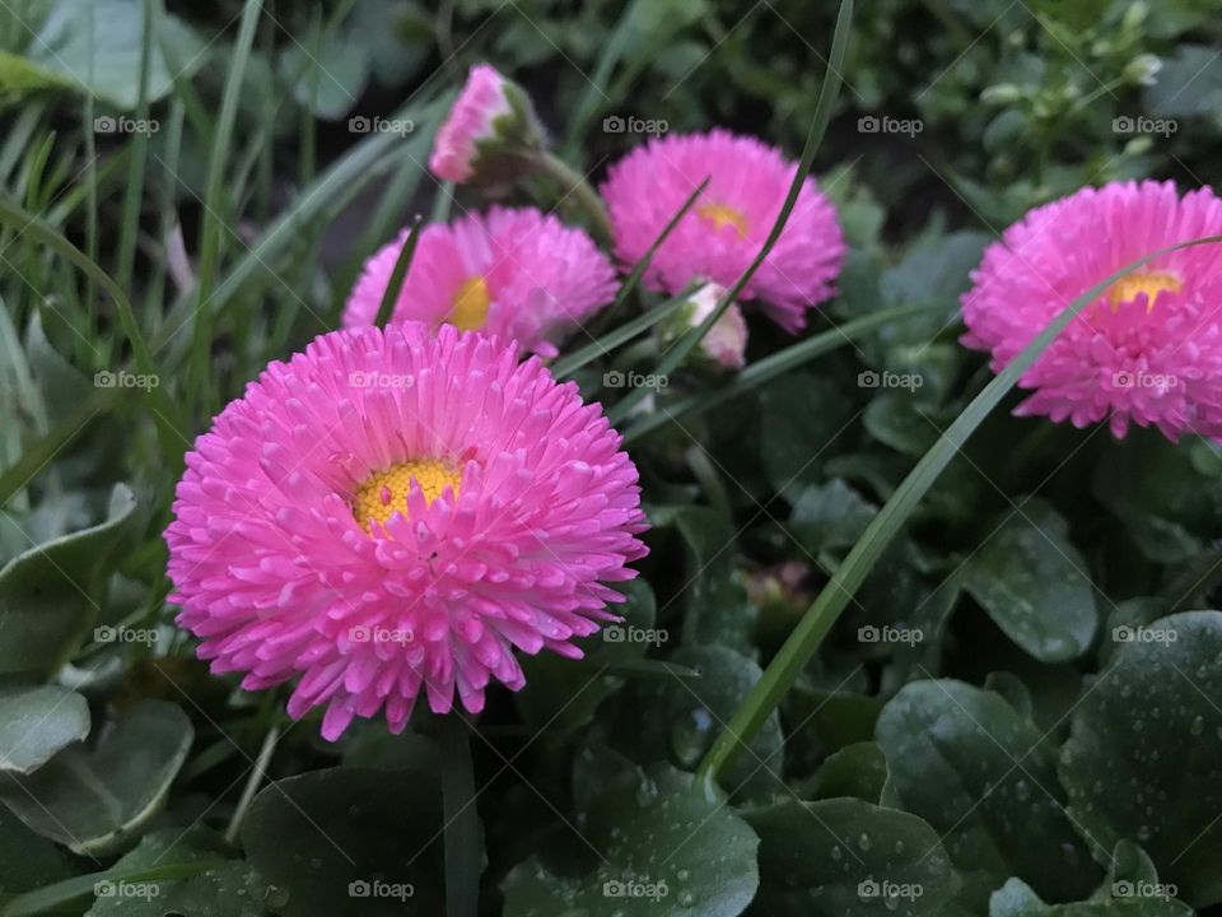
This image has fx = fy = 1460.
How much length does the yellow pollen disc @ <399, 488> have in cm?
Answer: 1.0 centimetres.
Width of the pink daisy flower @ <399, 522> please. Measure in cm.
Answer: 4.2 centimetres.
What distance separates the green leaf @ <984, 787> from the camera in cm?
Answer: 15.1 centimetres.
